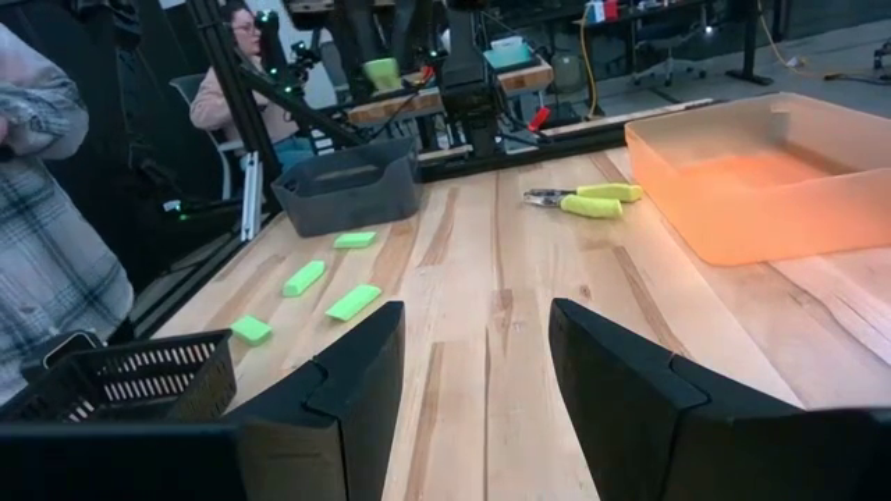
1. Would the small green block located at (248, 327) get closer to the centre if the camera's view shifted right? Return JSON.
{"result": "no"}
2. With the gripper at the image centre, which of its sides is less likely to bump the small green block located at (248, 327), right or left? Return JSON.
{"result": "right"}
